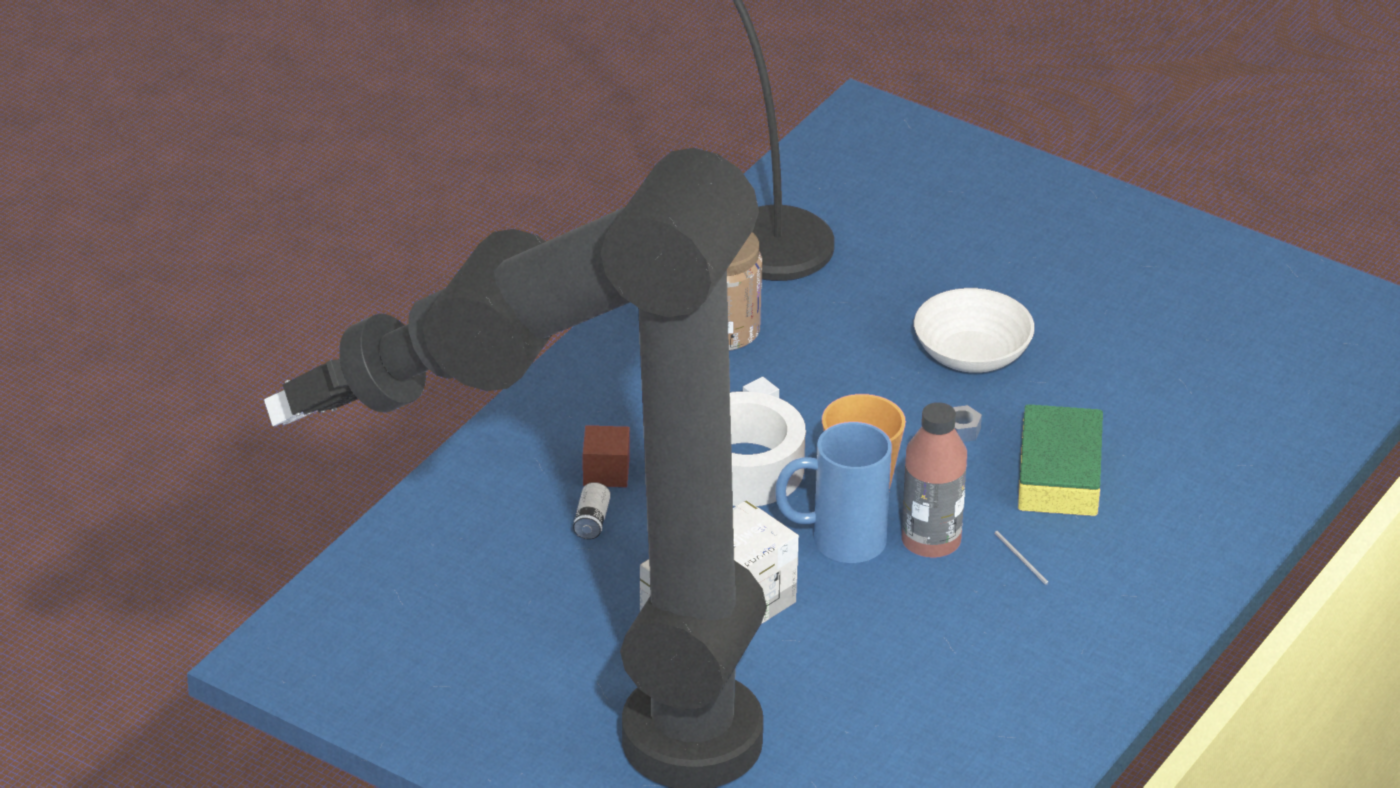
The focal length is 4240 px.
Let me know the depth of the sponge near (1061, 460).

3.89 m

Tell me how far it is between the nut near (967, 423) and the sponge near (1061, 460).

0.13 m

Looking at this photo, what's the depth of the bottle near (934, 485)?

3.79 m

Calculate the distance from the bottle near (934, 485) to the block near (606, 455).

0.31 m

